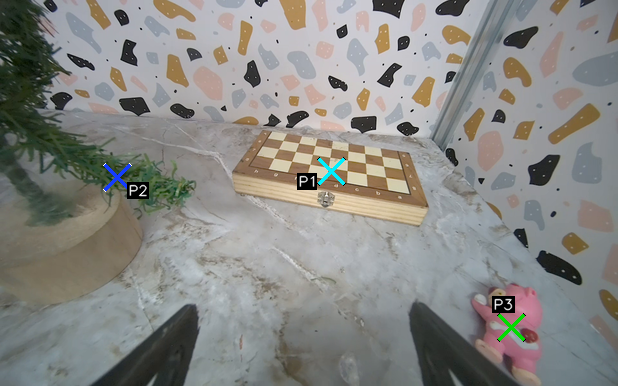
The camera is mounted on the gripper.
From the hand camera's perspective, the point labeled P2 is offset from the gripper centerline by 32 millimeters up.
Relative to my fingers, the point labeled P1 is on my right.
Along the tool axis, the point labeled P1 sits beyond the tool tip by 206 millimeters.
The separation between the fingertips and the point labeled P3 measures 177 millimeters.
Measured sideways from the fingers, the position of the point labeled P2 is 123 millimeters to the left.
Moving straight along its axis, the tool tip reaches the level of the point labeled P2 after 66 millimeters.
